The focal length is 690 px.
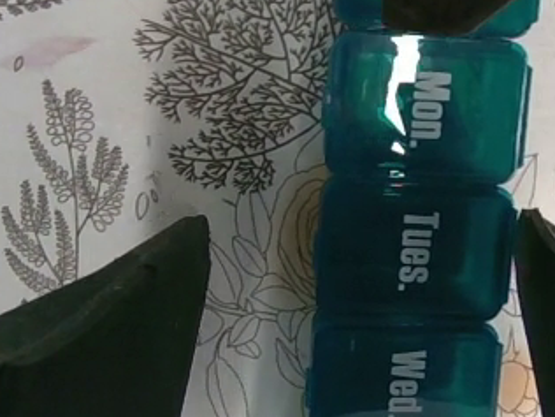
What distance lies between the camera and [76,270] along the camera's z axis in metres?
0.16

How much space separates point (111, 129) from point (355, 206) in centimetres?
5.7

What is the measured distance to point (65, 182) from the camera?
156mm

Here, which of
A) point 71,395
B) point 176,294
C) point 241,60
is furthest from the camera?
point 241,60

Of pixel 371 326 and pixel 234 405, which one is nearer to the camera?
pixel 371 326

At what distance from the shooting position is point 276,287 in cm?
16.2

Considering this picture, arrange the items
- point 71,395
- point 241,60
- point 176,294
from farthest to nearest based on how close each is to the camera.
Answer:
point 241,60 > point 176,294 > point 71,395

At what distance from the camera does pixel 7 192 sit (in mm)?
157

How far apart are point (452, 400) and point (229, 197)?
0.06 m

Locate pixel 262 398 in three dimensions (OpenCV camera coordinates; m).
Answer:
(-0.003, 0.044, 0.169)

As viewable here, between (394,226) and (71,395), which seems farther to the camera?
(394,226)

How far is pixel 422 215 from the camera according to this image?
13.4cm

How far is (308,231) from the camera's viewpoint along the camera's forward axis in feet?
0.52

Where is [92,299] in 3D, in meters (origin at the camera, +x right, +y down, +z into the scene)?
(-0.026, 0.013, 0.102)

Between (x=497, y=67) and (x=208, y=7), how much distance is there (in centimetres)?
6.2

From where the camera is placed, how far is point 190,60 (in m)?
0.15

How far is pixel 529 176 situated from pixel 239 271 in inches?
2.77

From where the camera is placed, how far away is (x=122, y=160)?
0.509ft

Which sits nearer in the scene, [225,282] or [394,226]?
[394,226]

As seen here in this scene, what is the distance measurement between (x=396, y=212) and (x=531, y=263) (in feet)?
0.09

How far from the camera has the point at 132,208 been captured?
158mm

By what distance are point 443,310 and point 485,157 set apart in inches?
1.25

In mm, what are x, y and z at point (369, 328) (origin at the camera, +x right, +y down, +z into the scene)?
(19, 24, 139)
